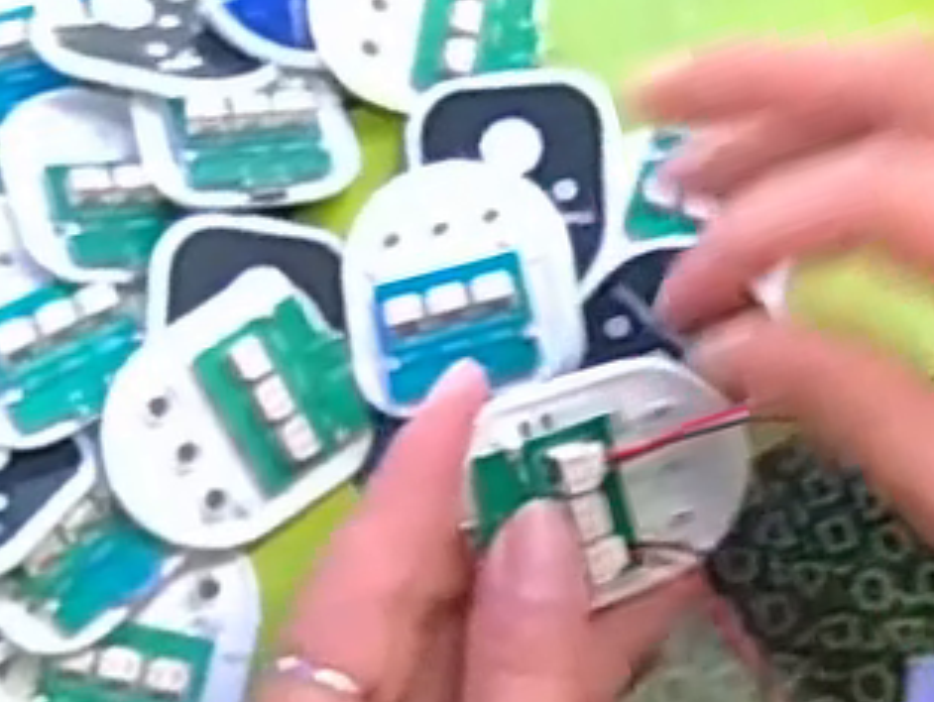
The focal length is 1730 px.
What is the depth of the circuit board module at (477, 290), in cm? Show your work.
Edges: (409, 169), (409, 417)
Physical span: about 5.6 cm
Span in the image = 417 - 169 = 248 px
Distance = focal length * physical span / span in the image = 1730 * 5.6 / 248 = 39.1 cm
